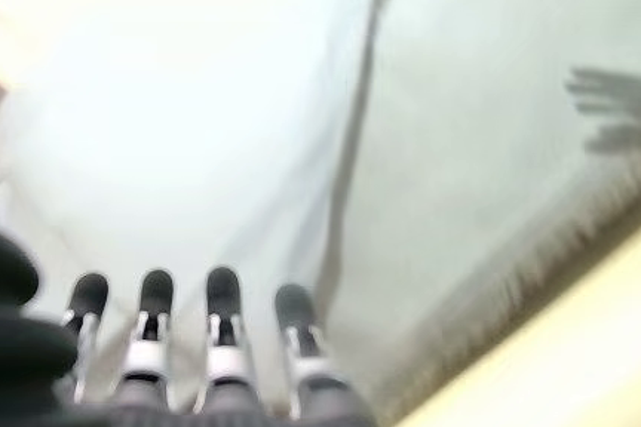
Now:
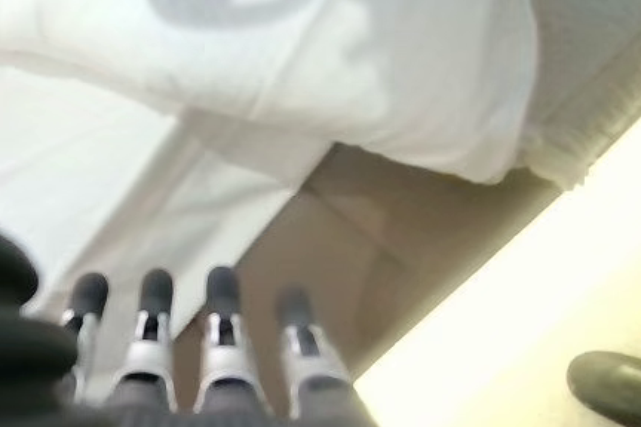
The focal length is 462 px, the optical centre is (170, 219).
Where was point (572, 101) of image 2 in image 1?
[408, 370]
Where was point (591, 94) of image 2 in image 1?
[424, 368]
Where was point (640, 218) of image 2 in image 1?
out of view
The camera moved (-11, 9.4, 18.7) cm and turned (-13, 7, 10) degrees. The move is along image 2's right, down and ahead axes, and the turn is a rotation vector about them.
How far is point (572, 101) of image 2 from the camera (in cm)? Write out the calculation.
Same point in image 1: (408, 370)
Lens distortion: too large to triangulate
Depth ≈ 37.9 cm
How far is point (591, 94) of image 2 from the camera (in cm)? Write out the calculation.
Same point in image 1: (424, 368)
Lens distortion: too large to triangulate
Depth ≈ 38.1 cm
